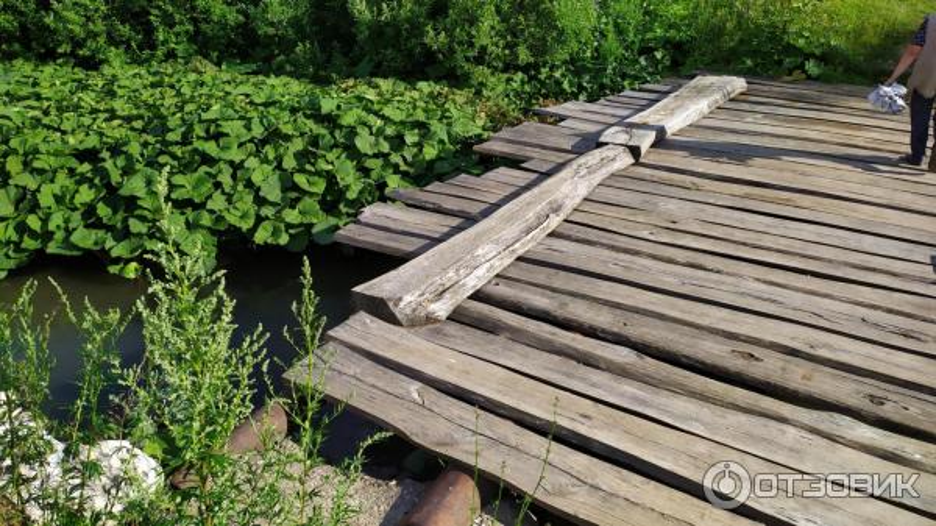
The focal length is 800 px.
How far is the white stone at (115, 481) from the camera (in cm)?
275.4
